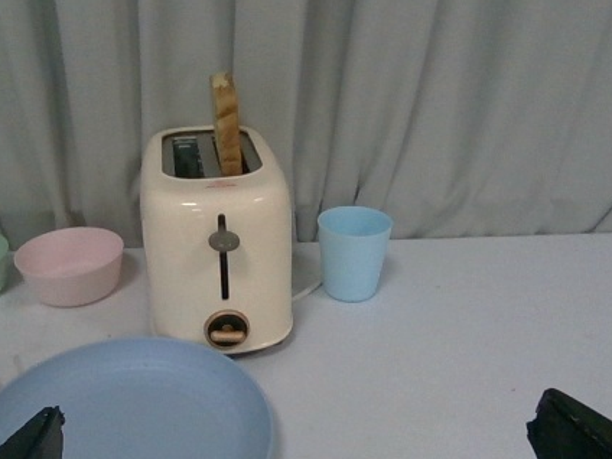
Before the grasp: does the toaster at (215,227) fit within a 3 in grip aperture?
no
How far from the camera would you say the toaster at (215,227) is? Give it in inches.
18.3 in
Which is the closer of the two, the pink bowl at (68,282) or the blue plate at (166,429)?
the blue plate
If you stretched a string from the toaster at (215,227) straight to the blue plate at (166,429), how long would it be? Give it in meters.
0.166 m
